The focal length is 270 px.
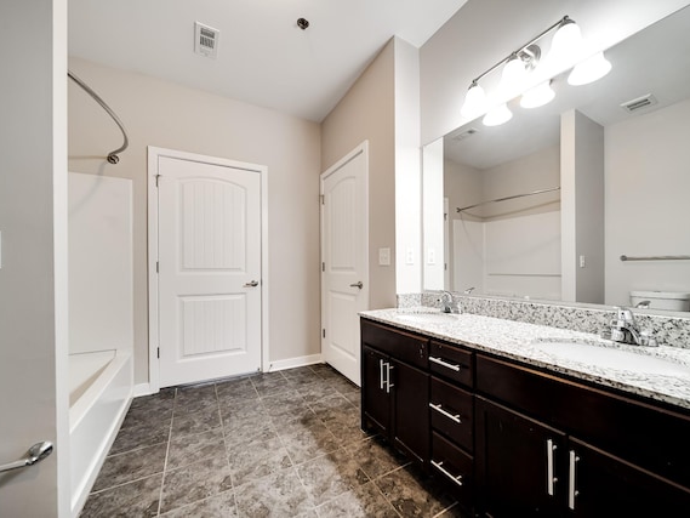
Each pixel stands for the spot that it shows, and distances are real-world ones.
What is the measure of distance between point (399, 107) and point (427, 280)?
4.19 ft

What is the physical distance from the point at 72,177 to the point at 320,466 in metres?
2.61

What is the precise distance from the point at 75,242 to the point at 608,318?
10.7ft

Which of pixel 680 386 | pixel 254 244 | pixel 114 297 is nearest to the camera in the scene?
pixel 680 386

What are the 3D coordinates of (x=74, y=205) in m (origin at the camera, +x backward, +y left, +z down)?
(-2.12, 1.99, -0.39)

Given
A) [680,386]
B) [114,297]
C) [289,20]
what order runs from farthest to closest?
1. [114,297]
2. [289,20]
3. [680,386]

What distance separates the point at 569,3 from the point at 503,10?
368 mm

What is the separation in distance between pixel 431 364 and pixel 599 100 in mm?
1364

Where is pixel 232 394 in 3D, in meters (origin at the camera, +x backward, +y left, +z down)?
(-2.29, 0.91, 1.11)

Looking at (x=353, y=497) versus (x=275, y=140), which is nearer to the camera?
(x=353, y=497)

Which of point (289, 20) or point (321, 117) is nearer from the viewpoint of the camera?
point (289, 20)

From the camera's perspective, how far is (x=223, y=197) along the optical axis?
103 inches

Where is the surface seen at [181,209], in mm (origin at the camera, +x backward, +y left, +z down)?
(-2473, 1425, -435)

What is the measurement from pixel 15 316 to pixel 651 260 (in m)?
2.15

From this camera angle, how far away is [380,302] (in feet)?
6.84

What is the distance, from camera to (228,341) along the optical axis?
2.62 metres

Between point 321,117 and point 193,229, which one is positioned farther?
point 321,117

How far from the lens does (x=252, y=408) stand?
206 centimetres

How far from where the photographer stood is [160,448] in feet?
5.38

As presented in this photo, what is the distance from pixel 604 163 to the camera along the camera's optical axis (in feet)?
3.65

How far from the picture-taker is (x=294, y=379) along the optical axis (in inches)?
101

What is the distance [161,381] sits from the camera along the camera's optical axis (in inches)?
93.8

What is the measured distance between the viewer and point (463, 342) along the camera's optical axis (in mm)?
1059
